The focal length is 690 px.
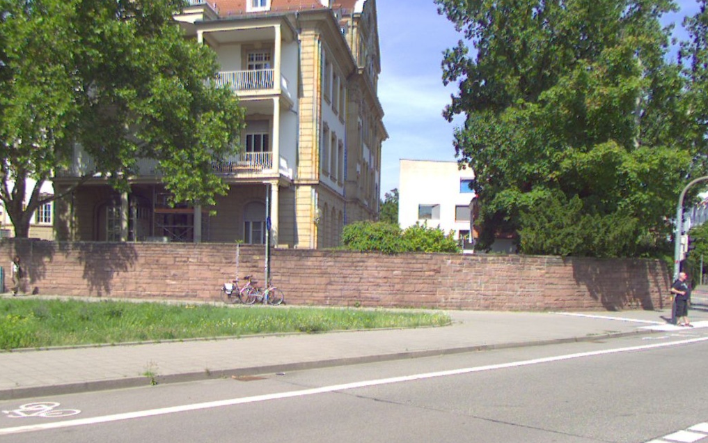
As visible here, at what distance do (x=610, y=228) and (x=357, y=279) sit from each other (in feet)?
36.7

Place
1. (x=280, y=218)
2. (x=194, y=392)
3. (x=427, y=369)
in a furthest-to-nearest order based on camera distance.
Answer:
(x=280, y=218) > (x=427, y=369) > (x=194, y=392)

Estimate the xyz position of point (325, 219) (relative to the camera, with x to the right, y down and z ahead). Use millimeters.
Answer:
(-1836, -142, 43680)

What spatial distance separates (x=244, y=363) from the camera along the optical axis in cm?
1092

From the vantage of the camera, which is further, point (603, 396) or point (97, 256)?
point (97, 256)

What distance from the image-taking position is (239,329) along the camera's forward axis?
1459cm

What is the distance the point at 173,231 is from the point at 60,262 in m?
13.4

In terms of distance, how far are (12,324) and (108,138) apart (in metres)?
15.1

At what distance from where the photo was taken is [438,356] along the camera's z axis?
546 inches

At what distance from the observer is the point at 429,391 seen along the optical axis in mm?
9349

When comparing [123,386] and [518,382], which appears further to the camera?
[518,382]

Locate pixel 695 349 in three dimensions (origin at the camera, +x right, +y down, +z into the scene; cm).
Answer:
(763, 282, 1668)

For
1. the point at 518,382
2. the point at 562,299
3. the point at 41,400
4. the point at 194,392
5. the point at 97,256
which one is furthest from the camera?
the point at 562,299

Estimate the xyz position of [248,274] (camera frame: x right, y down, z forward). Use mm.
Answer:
(-4199, 1988, 27048)

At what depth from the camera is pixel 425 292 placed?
28180mm

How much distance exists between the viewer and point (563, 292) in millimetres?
30791

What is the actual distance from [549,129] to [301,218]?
13953mm

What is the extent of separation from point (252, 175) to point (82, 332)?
25.0 metres

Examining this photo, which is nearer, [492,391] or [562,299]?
[492,391]

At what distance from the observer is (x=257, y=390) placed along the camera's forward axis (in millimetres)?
9060

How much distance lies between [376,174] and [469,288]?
148 ft

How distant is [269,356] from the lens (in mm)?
11813

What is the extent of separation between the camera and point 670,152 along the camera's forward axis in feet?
97.3
